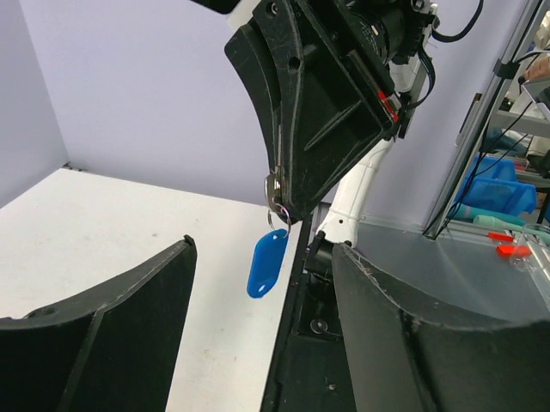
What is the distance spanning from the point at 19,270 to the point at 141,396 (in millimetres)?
721

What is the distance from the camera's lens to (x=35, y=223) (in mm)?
756

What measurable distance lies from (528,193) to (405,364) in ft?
3.662

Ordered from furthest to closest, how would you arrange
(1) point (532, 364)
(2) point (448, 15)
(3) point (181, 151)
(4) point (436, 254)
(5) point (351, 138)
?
(3) point (181, 151), (4) point (436, 254), (2) point (448, 15), (5) point (351, 138), (1) point (532, 364)

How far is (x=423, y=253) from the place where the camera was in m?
0.785

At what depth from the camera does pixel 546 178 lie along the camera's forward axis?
1164 millimetres

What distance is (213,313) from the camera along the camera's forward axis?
609 millimetres

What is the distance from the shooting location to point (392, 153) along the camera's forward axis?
0.772m

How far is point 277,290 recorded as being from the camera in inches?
26.18

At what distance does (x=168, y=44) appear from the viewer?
0.739 m

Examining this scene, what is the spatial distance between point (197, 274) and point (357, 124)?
553mm

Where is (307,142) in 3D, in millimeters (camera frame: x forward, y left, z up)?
(177, -18, 35)

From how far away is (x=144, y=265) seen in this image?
0.112 metres

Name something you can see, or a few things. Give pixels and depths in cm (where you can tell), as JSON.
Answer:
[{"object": "blue tag", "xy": [268, 262], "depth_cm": 17.6}, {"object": "keyring", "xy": [277, 216]}]

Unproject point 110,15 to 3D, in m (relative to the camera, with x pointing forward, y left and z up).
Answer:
(0.729, 0.356, 0.426)

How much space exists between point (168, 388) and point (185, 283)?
0.123ft

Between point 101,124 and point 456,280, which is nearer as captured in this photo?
point 456,280

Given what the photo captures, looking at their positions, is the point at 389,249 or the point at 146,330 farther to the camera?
the point at 389,249
